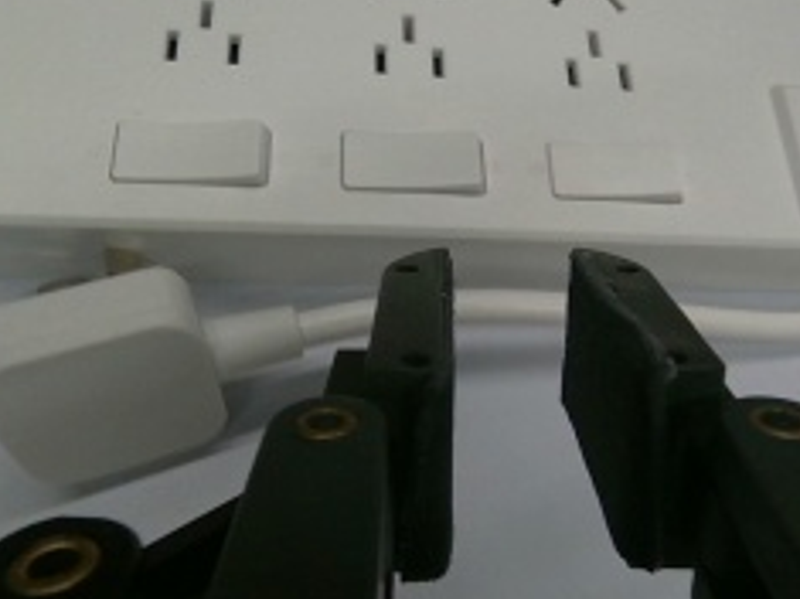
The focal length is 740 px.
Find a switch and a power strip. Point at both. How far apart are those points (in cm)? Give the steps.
Switch: pixel (212, 154), depth ≈ 14.6 cm
Power strip: pixel (277, 93), depth ≈ 15.4 cm
Difference in the image plane ≈ 1.8 cm
Depth difference = 15.4 − 14.6 = 0.8 cm
Straight-line distance = √(difference in the image plane² + depth difference²) = √(1.8² + 0.8²) = 2.0 cm
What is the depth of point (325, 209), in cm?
14.6
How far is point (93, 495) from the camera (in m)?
0.142
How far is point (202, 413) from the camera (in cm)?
13.7
